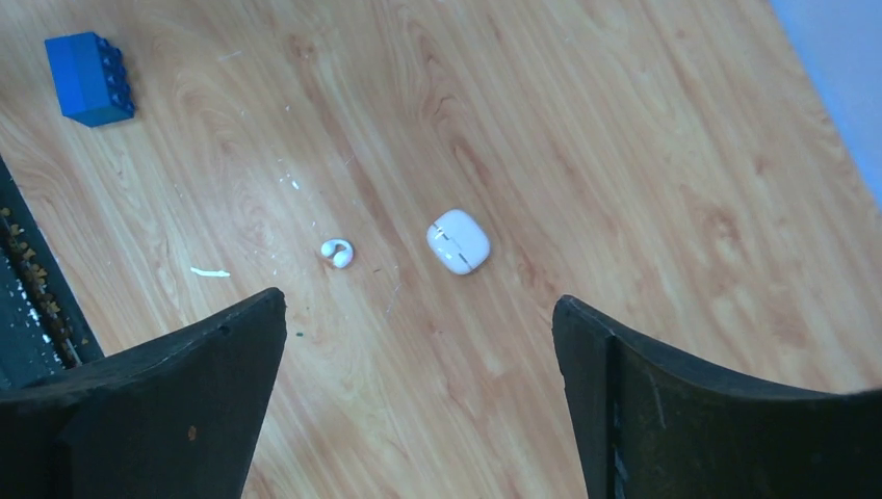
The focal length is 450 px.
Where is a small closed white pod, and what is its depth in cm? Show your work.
Pixel: (458, 241)
Endpoints: (439, 217), (479, 266)
Size in pixels = √((479 - 439)² + (266 - 217)²) = 63 px
Physical size ≈ 5.5 cm
Depth = focal length × physical size / size in pixels = 450 × 5.5 / 63 = 39.3 cm
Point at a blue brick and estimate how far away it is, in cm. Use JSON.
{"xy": [92, 79], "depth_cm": 36.2}
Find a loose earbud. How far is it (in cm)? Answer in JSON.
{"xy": [336, 252], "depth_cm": 39.7}
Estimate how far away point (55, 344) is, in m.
0.384
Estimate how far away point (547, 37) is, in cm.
42.2
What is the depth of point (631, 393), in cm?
8.9
